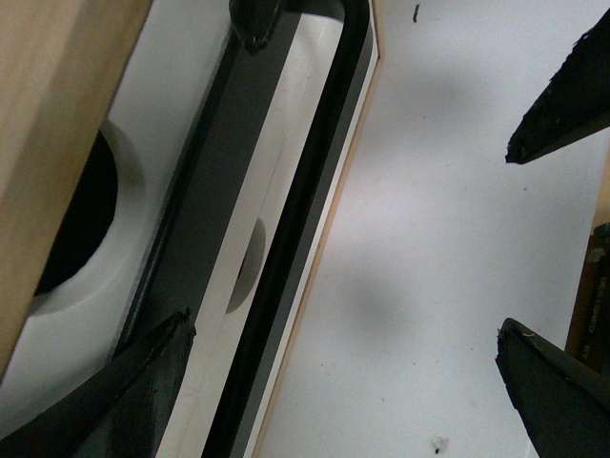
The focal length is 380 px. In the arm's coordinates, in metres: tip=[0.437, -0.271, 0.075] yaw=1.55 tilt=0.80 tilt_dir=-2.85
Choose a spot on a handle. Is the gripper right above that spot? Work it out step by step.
Handle: pixel (304, 191)
Going straight down, the gripper lands at: (386, 320)
Gap right in the picture ≈ -0.011 m
Gap up in the picture ≈ 0.038 m
Picture right, in the arm's axes = (cos(yaw), sin(yaw)) = (cos(1.55), sin(1.55)) = (0.021, 1.000)
Picture up, in the arm's axes = (-sin(yaw), cos(yaw)) = (-1.000, 0.021)
Move = gap right · picture right + gap up · picture up = -0.011 · (0.021, 1.000) + 0.038 · (-1.000, 0.021) = (-0.038, -0.010) m
Target = tip + move = (0.437, -0.271) + (-0.038, -0.010) = (0.399, -0.281) m
Length of the move = √((-0.038)² + (-0.010)²) = 0.039 m
Lined up (within 0.02 m)? 0.039 ≥ 0.02, so no
